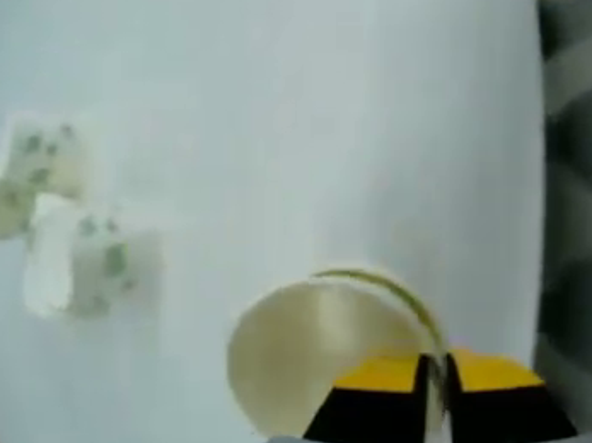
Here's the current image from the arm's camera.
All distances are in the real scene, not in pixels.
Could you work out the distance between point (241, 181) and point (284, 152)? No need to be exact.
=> 4 centimetres
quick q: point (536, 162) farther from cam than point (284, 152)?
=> no
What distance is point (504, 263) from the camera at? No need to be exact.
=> 20 centimetres
